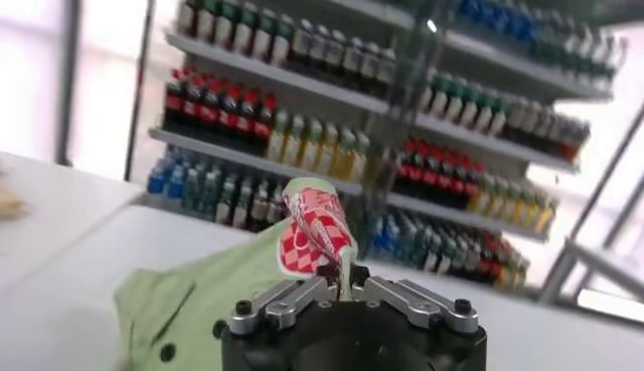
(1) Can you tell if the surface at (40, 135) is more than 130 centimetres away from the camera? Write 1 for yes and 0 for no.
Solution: 1
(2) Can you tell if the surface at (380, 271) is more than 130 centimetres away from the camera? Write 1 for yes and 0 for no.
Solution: 0
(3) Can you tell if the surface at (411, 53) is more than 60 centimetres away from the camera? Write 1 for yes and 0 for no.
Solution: 1
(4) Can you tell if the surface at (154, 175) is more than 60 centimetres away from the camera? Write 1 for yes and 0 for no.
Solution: 1
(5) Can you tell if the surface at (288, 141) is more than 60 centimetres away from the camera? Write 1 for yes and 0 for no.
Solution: 1
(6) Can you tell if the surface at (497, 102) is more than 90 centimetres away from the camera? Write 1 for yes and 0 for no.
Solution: 1
